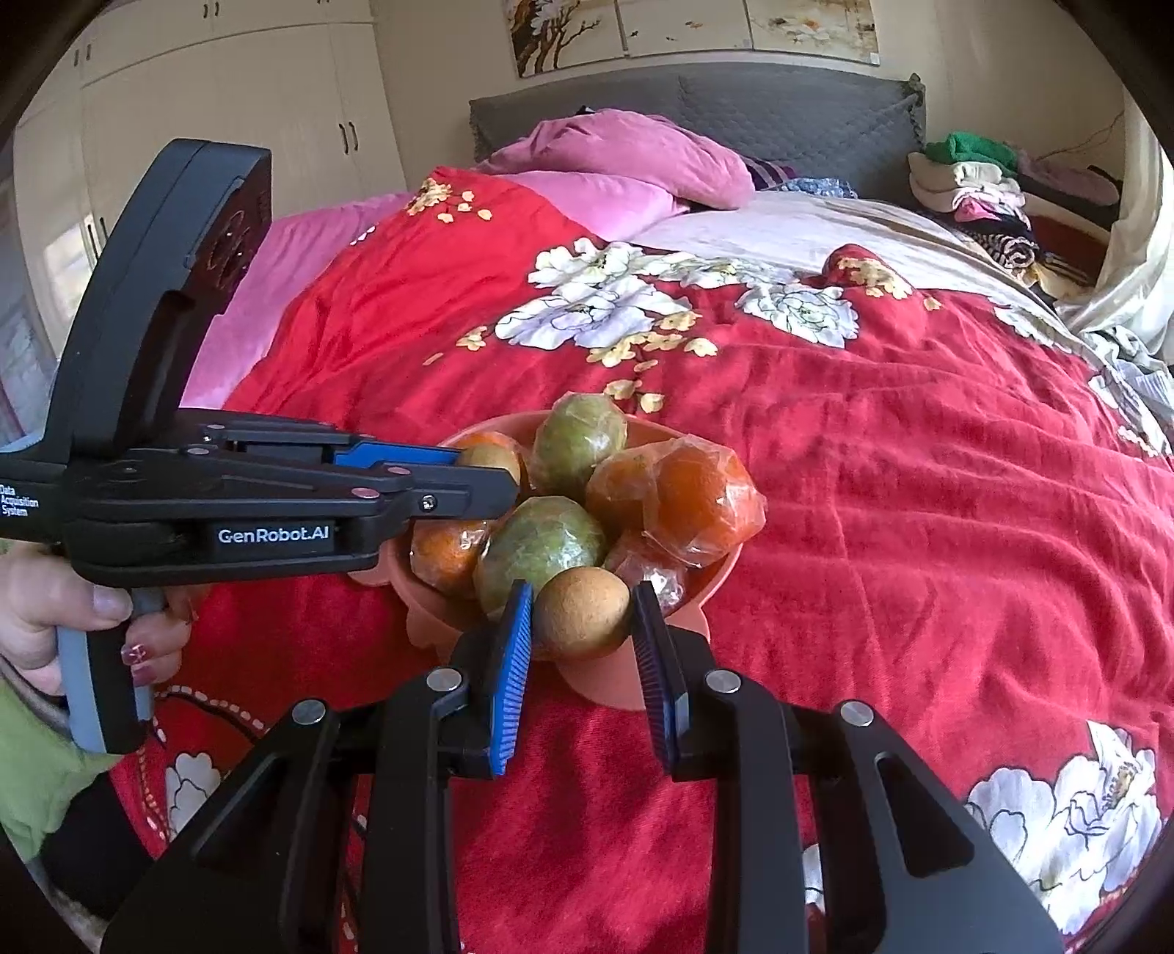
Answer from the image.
the orange at pixel (703,508) width (real): 36 mm
Distance (the pink bowl at pixel (609,680), the red quilt at pixel (963,551)): 145 mm
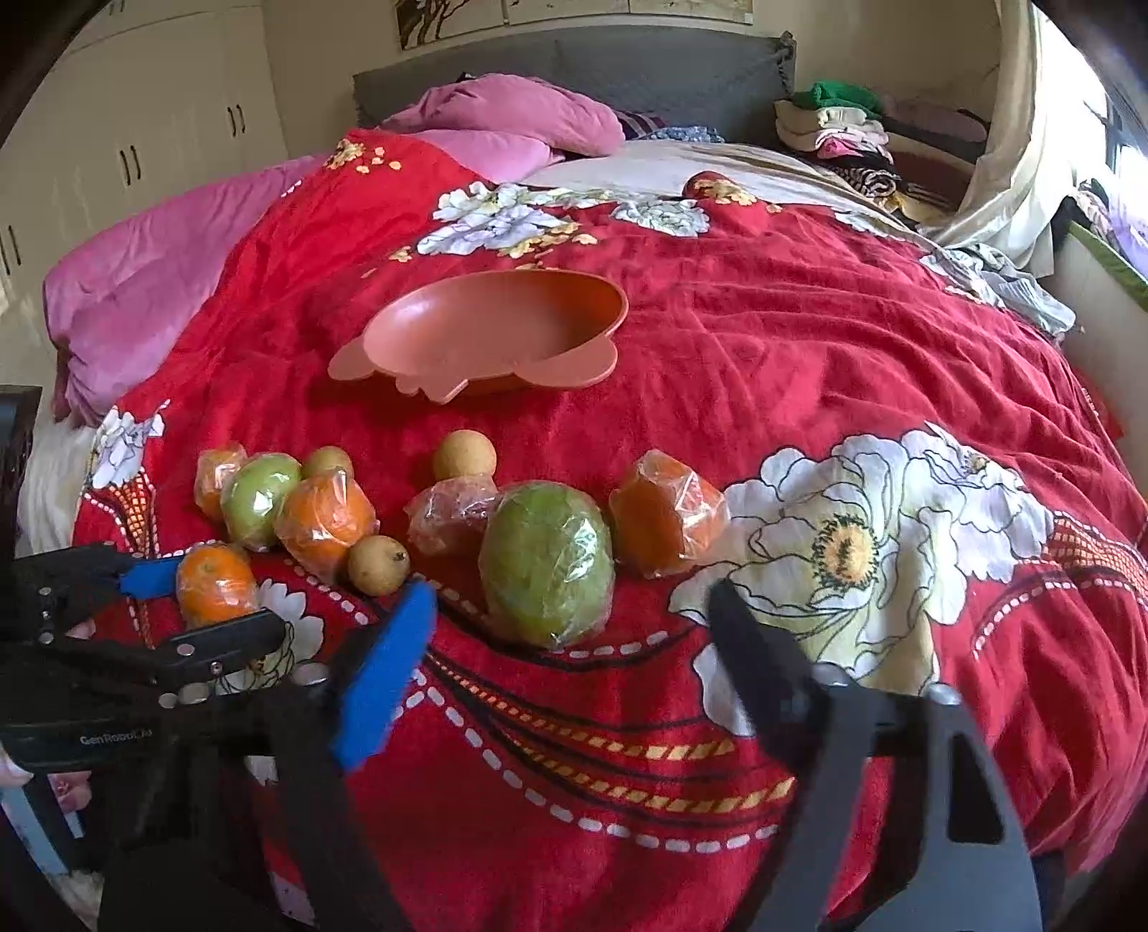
the green fruit at pixel (544,561) width (real): 40 mm
Distance (the green fruit at pixel (544,561), the small packet at pixel (448,515)): 46 mm
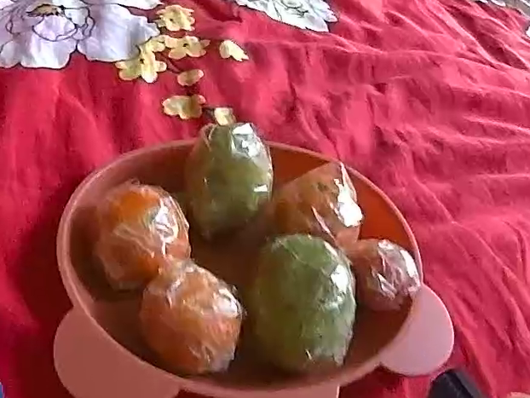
Distance (the green fruit at pixel (300,299), the fruit bowl at pixel (101,353)): 72 mm
